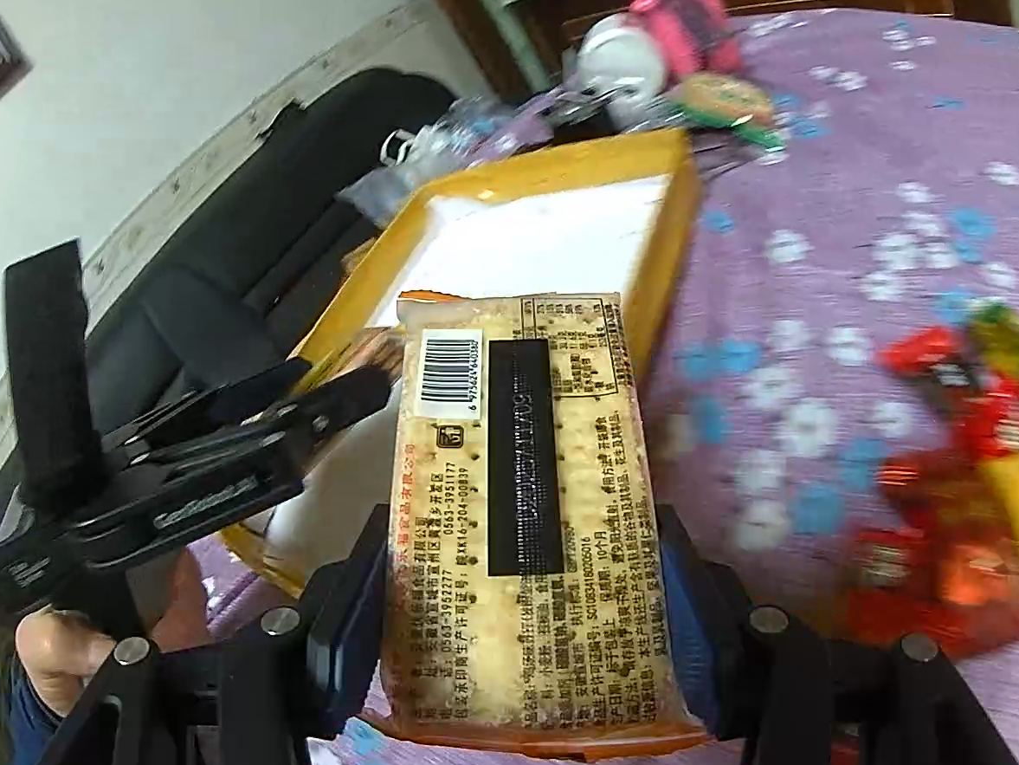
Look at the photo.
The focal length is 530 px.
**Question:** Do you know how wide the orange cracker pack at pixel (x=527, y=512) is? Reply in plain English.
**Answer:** Looks like 2.1 inches.

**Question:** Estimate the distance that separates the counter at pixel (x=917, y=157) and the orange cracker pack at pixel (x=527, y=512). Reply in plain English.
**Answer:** Estimated: 13.4 inches.

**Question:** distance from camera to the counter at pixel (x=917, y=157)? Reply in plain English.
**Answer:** Around 10.0 inches.

